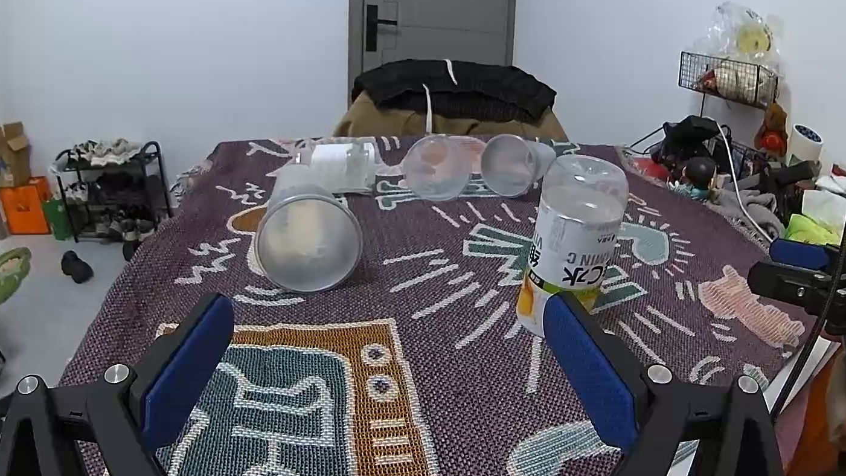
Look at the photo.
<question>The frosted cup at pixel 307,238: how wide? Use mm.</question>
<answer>Maybe 84mm.</answer>
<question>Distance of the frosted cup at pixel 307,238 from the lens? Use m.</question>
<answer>Somewhere near 0.294m.</answer>
